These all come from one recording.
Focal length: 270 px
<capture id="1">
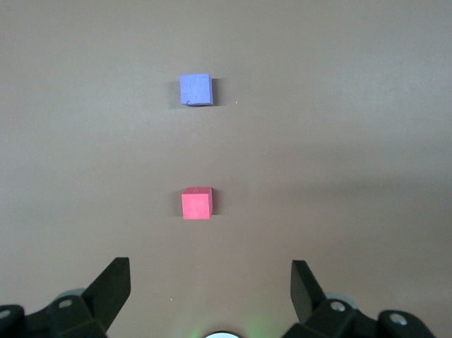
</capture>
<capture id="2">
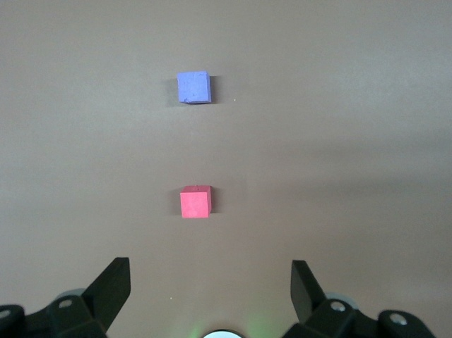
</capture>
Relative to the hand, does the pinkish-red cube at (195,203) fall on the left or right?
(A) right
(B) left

(B)

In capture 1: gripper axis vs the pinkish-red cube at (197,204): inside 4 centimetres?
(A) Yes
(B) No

(B)

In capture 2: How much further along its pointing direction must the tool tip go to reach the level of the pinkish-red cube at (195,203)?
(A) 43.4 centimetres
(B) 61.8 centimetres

(A)

